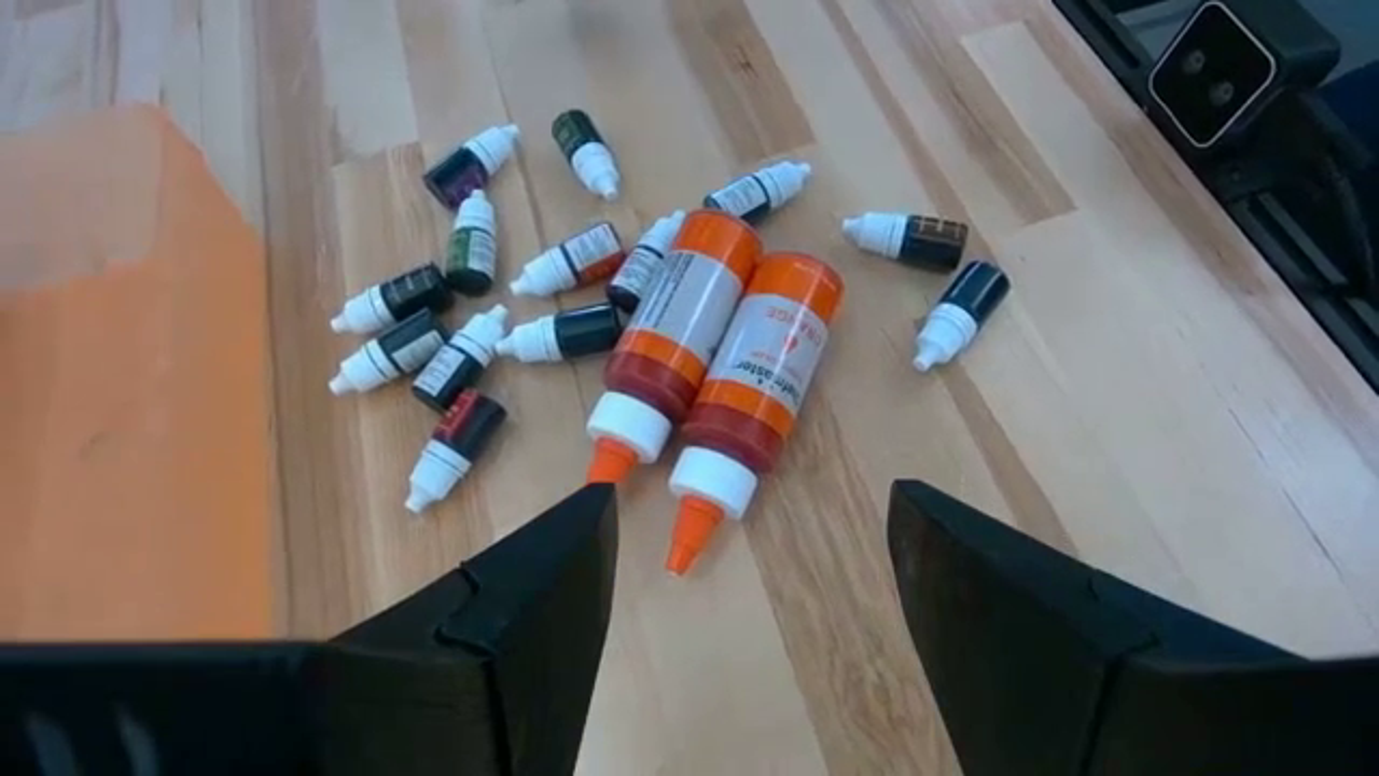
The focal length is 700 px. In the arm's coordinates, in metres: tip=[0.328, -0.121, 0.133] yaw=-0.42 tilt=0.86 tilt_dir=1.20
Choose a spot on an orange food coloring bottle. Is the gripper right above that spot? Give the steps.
Orange food coloring bottle: at (740, 423)
Spot straight below the gripper: (755, 655)
Offset right in the picture ≈ -0.002 m
Offset up in the picture ≈ 0.067 m
Picture right, in the arm's axes = (cos(yaw), sin(yaw)) = (cos(-0.42), sin(-0.42)) = (0.913, -0.408)
Picture up, in the arm's axes = (-sin(yaw), cos(yaw)) = (0.408, 0.913)
Move = offset right * picture right + offset up * picture up = -0.002 * (0.913, -0.408) + 0.067 * (0.408, 0.913) = (0.026, 0.062) m
Goal = tip + move = (0.328, -0.121) + (0.026, 0.062) = (0.354, -0.059) m
Distance to move = sqrt(0.026^2 + 0.062^2) = 0.067 m
Lined up (within 0.02 m)? 0.067 >= 0.02, so no
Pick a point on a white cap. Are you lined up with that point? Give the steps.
White cap: at (630, 421)
Spot straight below the gripper: (755, 655)
Offset right in the picture ≈ -0.039 m
Offset up in the picture ≈ 0.072 m
Picture right, in the arm's axes = (cos(yaw), sin(yaw)) = (cos(-0.42), sin(-0.42)) = (0.913, -0.408)
Picture up, in the arm's axes = (-sin(yaw), cos(yaw)) = (0.408, 0.913)
Move = offset right * picture right + offset up * picture up = -0.039 * (0.913, -0.408) + 0.072 * (0.408, 0.913) = (-0.006, 0.082) m
Goal = tip + move = (0.328, -0.121) + (-0.006, 0.082) = (0.322, -0.039) m
Distance to move = sqrt((-0.006)^2 + 0.082^2) = 0.082 m
Lined up (within 0.02 m)? 0.082 >= 0.02, so no
